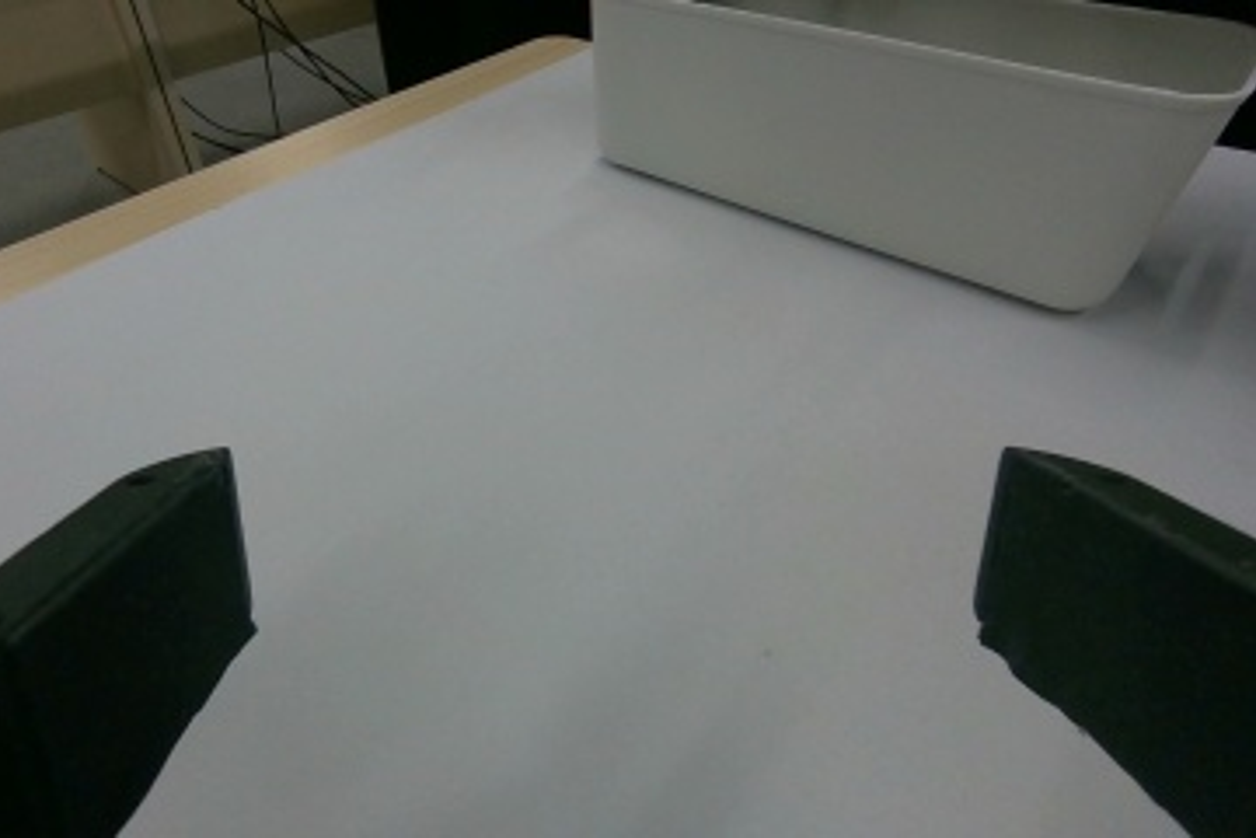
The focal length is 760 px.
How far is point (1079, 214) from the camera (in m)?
0.29
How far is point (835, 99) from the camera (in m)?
0.33
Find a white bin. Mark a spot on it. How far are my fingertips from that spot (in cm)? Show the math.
Where the fingertips would meet: at (620, 462), depth: about 11.2 cm
White bin: at (978, 134), depth: about 29.9 cm
Forward = object depth - fingertip depth = 29.9 - 11.2 = 18.7 cm
Right of the fingertips: about 16.1 cm
Down from the fingertips: about -12.0 cm
Distance = sqrt(forward^2 + right^2 + down^2) = sqrt(18.7^2 + 16.1^2 + (-12.0)^2) = 27.4 cm
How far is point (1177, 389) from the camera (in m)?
0.29
